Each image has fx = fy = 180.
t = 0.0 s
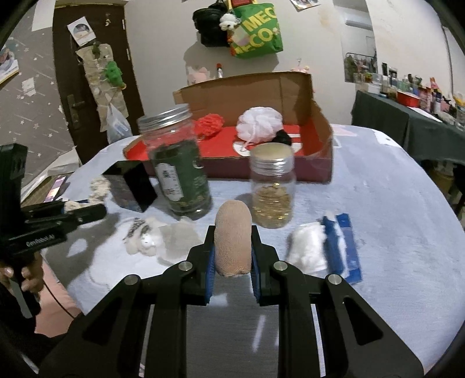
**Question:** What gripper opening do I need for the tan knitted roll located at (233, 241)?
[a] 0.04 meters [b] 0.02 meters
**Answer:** [b] 0.02 meters

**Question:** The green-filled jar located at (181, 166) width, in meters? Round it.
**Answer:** 0.05 meters

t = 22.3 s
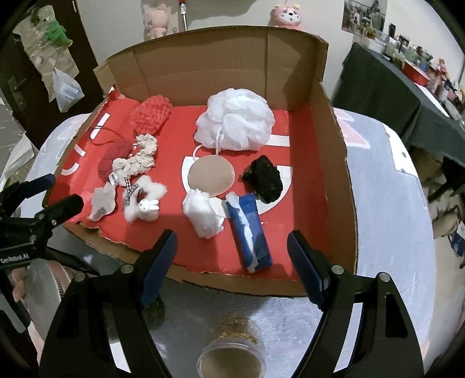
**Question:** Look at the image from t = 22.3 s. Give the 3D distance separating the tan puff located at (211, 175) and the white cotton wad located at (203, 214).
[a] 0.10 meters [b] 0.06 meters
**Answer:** [b] 0.06 meters

